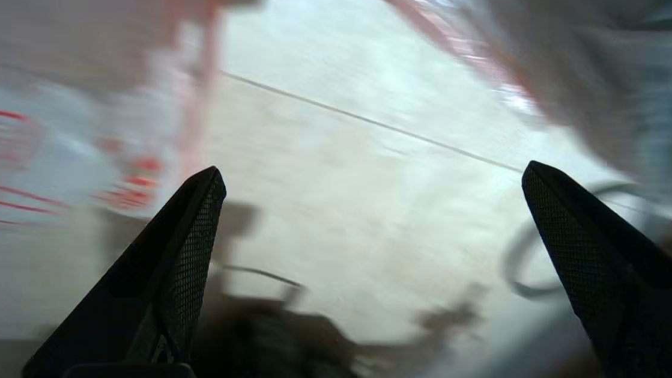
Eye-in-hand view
Hey, which is nearer the camera, pixel (x=179, y=82) or pixel (x=382, y=277)? Answer in a sentence.
Answer: In the comparison between pixel (x=179, y=82) and pixel (x=382, y=277), the closer to the camera is pixel (x=179, y=82).
quick q: pixel (x=486, y=247) farther from cam than pixel (x=50, y=259)? (yes/no)
Answer: yes
Say how far pixel (x=179, y=82) is from pixel (x=382, y=277). Answer in cm. No need to be exact. Answer in a sentence.
Answer: The distance from pixel (x=179, y=82) to pixel (x=382, y=277) is 38 cm.
Pick the farther one: pixel (x=303, y=124) or pixel (x=82, y=288). Answer in a sentence.
Answer: Of pixel (x=303, y=124) and pixel (x=82, y=288), the camera is farther from pixel (x=82, y=288).
